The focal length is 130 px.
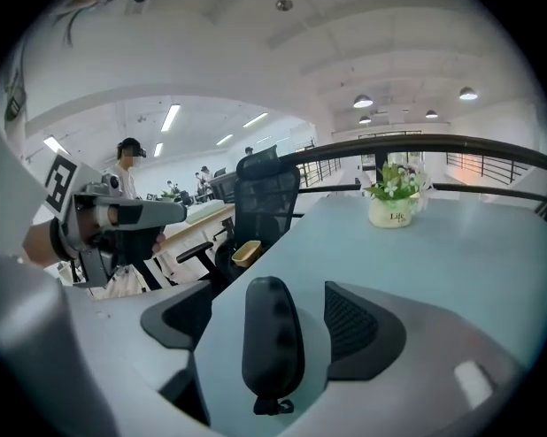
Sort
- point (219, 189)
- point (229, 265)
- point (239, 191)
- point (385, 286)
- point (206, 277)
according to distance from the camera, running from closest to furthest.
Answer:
point (385, 286)
point (229, 265)
point (206, 277)
point (239, 191)
point (219, 189)

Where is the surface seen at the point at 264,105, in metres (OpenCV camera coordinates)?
(-0.155, -2.006, 1.940)

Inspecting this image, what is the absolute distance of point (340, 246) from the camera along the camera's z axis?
0.30 metres

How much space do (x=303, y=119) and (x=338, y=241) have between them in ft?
12.99

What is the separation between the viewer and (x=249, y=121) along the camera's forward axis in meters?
4.07

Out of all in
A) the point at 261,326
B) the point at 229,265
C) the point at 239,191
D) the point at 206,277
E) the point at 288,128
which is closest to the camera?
the point at 261,326

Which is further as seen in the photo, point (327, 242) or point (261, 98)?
point (261, 98)

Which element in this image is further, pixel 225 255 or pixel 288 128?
pixel 288 128

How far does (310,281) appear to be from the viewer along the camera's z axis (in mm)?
231

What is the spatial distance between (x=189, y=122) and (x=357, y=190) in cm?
481.6

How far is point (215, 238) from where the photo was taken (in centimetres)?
228.6

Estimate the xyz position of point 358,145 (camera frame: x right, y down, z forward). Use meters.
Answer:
(0.396, -0.336, 0.510)

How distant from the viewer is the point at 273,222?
0.73 meters

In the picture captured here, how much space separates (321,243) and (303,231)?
9.0 cm

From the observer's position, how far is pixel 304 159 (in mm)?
691

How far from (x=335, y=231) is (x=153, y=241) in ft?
1.32

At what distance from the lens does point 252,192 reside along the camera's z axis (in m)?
0.83

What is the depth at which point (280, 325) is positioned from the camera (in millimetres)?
124

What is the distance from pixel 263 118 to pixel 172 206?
5188mm

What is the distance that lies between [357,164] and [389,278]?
6524 mm

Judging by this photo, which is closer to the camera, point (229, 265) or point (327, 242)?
point (327, 242)

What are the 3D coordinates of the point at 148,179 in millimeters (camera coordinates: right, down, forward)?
(-4360, -1374, 3484)

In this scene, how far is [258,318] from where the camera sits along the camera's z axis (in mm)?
136
